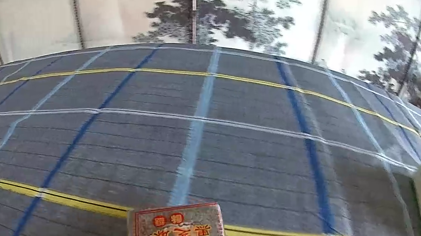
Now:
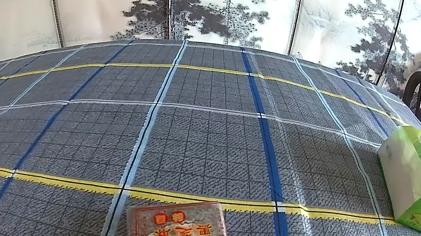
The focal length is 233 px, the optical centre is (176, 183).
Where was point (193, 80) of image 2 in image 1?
[233, 93]
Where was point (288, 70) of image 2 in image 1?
[324, 83]
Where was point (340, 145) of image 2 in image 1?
[380, 169]
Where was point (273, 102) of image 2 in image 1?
[315, 120]
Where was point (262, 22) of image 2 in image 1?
[287, 27]
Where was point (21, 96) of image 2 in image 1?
[44, 100]
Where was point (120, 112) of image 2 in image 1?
[161, 127]
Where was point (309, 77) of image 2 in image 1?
[343, 92]
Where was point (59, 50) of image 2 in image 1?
[83, 51]
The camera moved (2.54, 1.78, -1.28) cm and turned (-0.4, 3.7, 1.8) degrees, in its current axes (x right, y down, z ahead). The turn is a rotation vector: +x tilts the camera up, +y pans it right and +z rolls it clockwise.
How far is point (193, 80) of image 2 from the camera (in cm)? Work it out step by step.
In image 1: (233, 93)
Lens distortion: too large to triangulate
Depth ≈ 26.0 cm
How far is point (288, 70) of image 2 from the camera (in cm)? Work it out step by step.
In image 1: (324, 83)
Lens distortion: too large to triangulate
Depth ≈ 31.1 cm
